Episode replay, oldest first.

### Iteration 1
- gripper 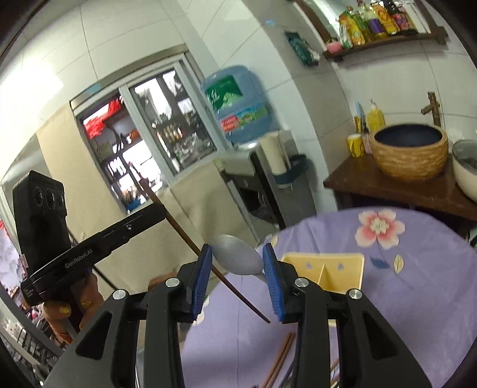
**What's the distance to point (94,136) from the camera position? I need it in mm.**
That's 832 millimetres.

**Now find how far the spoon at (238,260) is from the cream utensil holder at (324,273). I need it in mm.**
234 millimetres

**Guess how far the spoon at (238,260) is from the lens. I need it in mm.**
Approximately 121 millimetres.

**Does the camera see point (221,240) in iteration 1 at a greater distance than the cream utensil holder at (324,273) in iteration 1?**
No.


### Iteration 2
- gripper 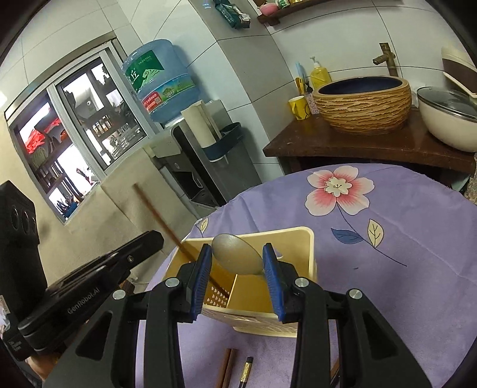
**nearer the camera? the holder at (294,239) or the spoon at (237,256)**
Going with the spoon.

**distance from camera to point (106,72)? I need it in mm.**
Roughly 656 millimetres from the viewpoint.

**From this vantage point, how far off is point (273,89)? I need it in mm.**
Approximately 722 millimetres.

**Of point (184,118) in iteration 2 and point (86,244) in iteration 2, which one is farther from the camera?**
Point (86,244) in iteration 2 lies farther out.

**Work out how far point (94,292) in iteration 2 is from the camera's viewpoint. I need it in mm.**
Estimated at 68 millimetres.

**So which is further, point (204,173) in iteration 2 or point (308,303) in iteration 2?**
Point (204,173) in iteration 2, I'd say.

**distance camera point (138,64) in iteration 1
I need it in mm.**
Somewhere near 739 millimetres.

